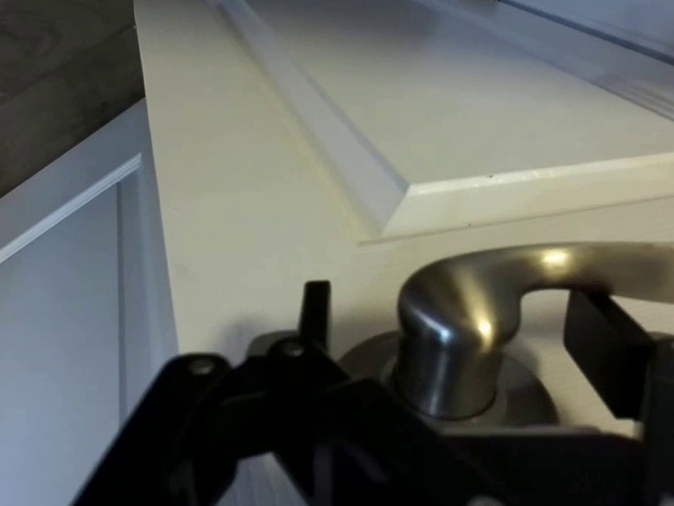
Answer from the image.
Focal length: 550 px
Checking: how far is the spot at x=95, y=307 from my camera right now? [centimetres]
around 57.7 cm
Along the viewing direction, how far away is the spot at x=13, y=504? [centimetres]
around 42.6 cm
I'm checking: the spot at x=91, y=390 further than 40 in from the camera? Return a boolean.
false
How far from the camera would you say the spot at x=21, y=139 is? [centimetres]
around 98.1 cm
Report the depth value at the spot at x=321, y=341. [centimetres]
around 12.9 cm
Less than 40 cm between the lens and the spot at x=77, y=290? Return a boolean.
false
